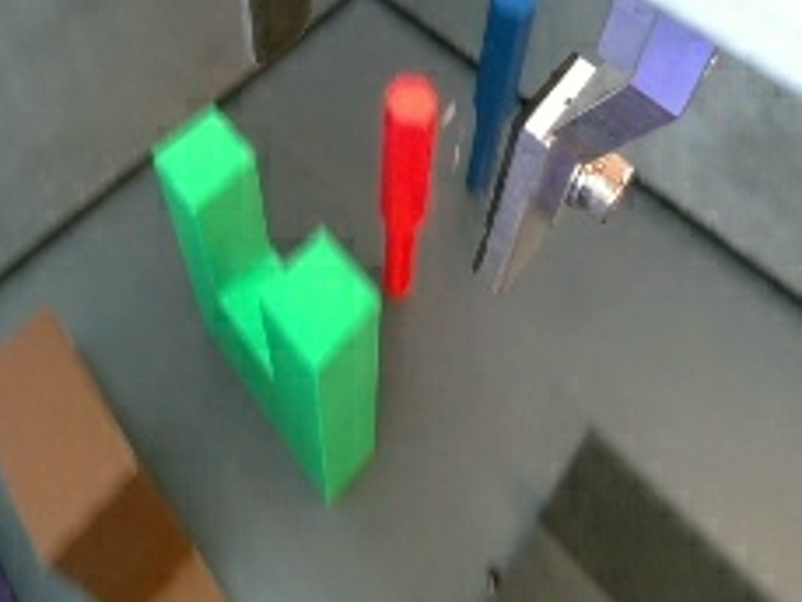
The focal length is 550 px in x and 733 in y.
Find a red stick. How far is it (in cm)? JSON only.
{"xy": [411, 103], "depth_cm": 23.0}
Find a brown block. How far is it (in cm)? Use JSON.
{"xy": [89, 505], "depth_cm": 15.3}
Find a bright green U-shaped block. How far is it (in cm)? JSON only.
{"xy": [302, 330], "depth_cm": 18.0}
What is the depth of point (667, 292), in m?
0.302
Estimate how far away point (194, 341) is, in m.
0.292
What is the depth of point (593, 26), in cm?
34.0
